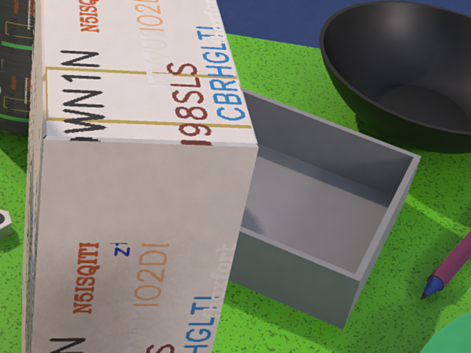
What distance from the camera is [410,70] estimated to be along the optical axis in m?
0.728

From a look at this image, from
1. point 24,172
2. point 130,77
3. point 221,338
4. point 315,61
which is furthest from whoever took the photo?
point 315,61

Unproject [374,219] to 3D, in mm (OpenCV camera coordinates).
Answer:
(84, 26, 591)

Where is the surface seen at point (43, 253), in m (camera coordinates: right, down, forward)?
(-0.056, 0.023, 0.286)

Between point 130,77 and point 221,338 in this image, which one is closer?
point 130,77

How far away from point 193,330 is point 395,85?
0.433 metres

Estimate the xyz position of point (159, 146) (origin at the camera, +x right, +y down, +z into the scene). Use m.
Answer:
(-0.021, -0.008, 0.268)

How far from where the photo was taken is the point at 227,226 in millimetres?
291

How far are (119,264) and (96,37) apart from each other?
71 mm

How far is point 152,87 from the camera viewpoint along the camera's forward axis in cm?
28.6

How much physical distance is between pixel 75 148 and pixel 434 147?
400 mm

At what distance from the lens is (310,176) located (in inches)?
24.16

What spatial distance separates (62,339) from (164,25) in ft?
0.348

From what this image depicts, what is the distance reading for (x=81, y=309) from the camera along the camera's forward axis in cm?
30.4

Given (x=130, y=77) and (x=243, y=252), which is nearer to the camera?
(x=130, y=77)

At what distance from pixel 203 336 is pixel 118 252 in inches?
1.94

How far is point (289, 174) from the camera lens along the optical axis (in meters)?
0.612

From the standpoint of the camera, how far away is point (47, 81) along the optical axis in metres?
0.280

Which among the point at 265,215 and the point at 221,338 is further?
the point at 265,215

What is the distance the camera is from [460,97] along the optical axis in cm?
71.5

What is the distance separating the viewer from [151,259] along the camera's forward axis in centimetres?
29.5

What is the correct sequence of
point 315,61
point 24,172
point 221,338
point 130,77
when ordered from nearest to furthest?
1. point 130,77
2. point 221,338
3. point 24,172
4. point 315,61

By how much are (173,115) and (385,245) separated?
12.82 inches
